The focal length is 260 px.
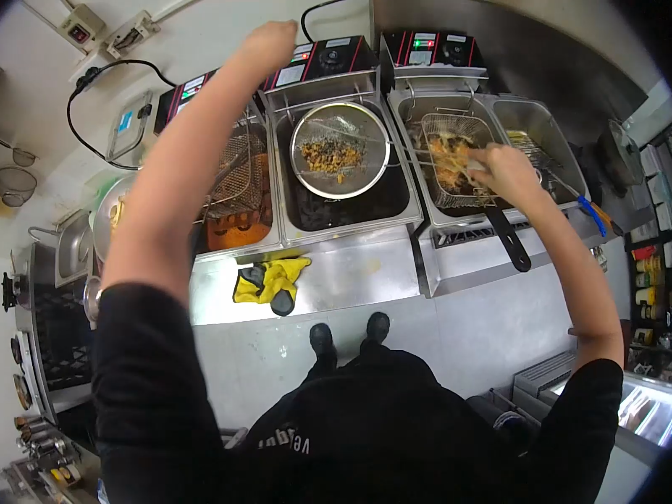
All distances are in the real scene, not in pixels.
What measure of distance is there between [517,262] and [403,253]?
312 mm

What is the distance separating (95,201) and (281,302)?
3.561 ft

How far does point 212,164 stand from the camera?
0.214 metres

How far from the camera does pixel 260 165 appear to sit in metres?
0.534

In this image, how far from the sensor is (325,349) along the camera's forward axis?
4.296ft

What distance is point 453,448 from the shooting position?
0.925 m

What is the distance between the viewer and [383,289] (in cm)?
64.7

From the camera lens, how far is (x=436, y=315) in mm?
1314

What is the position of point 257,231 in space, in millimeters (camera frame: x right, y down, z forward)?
(-191, -52, 608)

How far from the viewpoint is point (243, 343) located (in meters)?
1.418

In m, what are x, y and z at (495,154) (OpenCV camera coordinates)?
(0.218, -0.132, 0.282)

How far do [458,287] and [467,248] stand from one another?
0.270m

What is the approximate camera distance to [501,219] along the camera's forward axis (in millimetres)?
403

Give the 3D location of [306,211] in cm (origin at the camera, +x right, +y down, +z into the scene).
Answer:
(-6.5, -9.1, 56.9)

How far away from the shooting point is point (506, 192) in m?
0.282

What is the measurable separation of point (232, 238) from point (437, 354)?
1.262 metres
